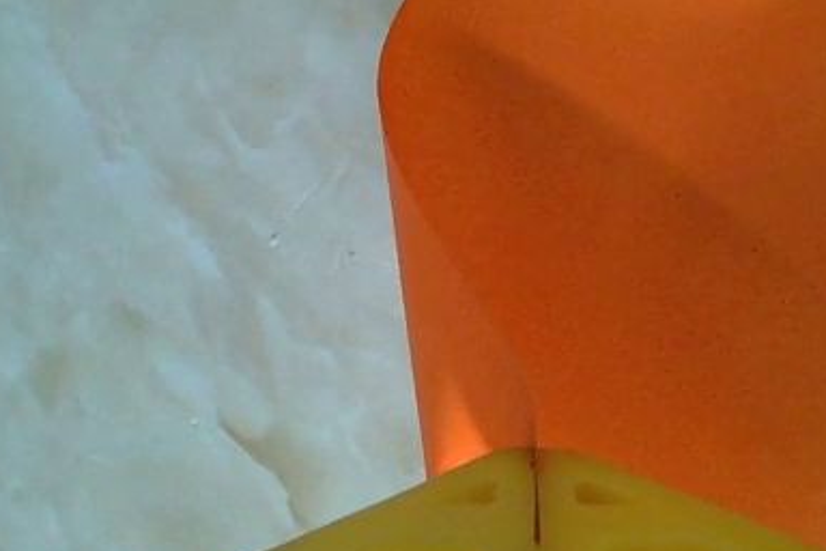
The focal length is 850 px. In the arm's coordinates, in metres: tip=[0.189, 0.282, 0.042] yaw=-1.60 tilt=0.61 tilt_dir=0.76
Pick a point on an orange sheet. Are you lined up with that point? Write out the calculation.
Orange sheet: pixel (796, 67)
Spot straight below the gripper: (630, 413)
Error right in the image ≈ 0.023 m
Error up in the image ≈ 0.048 m
Image right, in the arm's axes = (cos(yaw), sin(yaw)) = (cos(-1.60), sin(-1.60)) = (-0.029, -1.000)
Image up, in the arm's axes = (-sin(yaw), cos(yaw)) = (1.000, -0.029)
Move = error right × image right + error up × image up = 0.023 × (-0.029, -1.000) + 0.048 × (1.000, -0.029) = (0.047, -0.024) m
New position = tip + move = (0.189, 0.282) + (0.047, -0.024) = (0.236, 0.258) m
Length of the move = √(0.047² + (-0.024)²) = 0.053 m
Lined up (within 0.02 m)? 0.053 ≥ 0.02, so no
